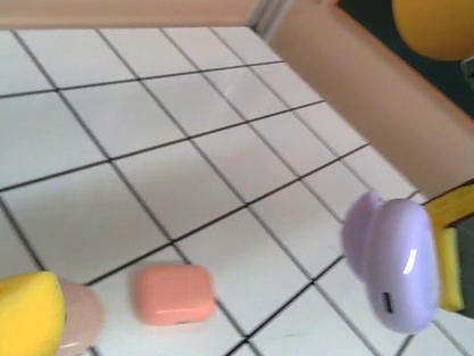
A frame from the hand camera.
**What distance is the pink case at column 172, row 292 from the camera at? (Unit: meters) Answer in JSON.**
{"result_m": 0.327}

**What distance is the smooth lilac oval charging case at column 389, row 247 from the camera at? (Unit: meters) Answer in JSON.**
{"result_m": 0.152}

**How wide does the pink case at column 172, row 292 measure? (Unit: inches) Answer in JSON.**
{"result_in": 2.3}

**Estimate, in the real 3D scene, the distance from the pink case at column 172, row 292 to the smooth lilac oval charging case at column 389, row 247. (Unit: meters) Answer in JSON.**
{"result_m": 0.224}

